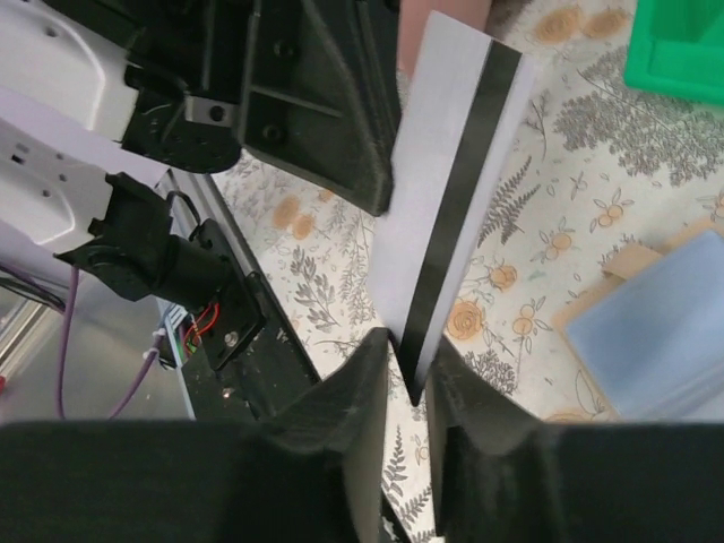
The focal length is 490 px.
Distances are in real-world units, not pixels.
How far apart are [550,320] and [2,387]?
2.794 feet

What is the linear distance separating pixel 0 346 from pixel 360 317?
31.36 inches

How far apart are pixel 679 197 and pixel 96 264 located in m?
0.432

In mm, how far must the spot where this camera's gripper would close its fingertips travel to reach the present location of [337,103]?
78

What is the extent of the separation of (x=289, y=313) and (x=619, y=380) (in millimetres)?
287

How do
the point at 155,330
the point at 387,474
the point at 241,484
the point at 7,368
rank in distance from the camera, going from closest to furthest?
the point at 241,484 < the point at 387,474 < the point at 155,330 < the point at 7,368

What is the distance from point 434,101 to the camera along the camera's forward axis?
0.386 feet

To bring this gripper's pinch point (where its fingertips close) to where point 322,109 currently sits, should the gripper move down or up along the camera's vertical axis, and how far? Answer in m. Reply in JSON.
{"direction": "up", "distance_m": 0.074}

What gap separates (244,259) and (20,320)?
589 mm

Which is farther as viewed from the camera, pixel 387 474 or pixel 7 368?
pixel 7 368

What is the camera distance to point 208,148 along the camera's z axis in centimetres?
30.5

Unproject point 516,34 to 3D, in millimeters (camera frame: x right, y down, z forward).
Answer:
(132, -203, 408)

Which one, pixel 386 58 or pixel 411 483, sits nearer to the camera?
pixel 386 58

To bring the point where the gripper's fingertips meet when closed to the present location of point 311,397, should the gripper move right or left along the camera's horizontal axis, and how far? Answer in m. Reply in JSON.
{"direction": "left", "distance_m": 0.023}

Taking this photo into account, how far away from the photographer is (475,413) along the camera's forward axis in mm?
78

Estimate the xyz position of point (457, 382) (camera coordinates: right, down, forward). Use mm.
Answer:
(19, 22, 94)

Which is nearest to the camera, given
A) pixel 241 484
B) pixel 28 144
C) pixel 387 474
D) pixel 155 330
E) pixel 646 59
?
pixel 241 484

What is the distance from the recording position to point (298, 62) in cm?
18.2

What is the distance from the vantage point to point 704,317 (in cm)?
22.8

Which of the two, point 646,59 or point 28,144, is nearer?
point 646,59

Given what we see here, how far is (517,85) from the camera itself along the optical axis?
0.088 metres

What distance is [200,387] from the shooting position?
47.9cm

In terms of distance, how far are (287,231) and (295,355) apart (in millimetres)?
139

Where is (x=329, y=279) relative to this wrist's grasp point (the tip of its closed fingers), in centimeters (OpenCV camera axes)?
(-4.1, -1.2, 28.4)

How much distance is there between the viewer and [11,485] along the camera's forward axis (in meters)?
0.033

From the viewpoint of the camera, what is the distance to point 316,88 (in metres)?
0.171

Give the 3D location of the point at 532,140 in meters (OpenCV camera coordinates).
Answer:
(0.127, -0.097, 0.354)
